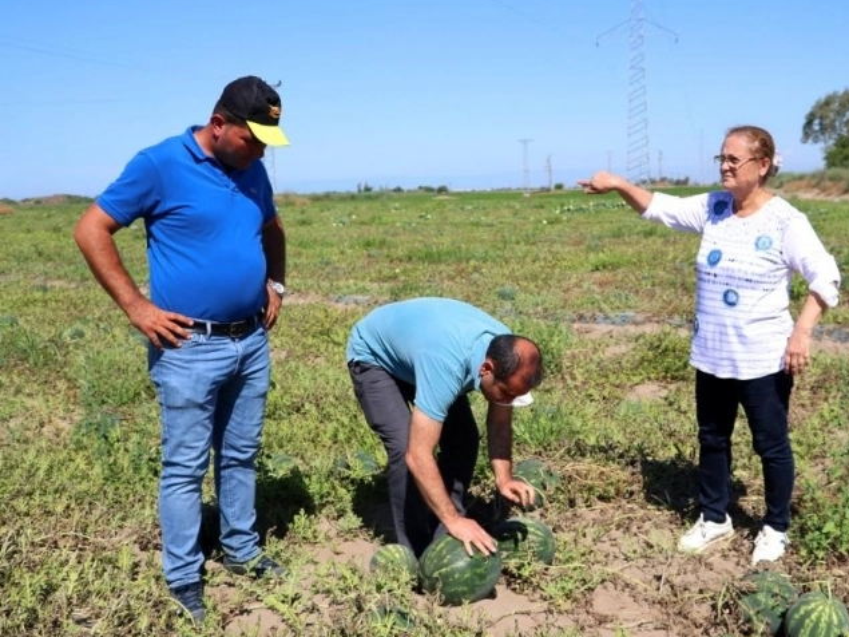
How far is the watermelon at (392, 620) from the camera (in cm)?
310.4
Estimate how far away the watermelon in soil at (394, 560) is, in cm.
362.6
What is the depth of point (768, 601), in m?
3.303
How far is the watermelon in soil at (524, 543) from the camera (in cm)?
375.2
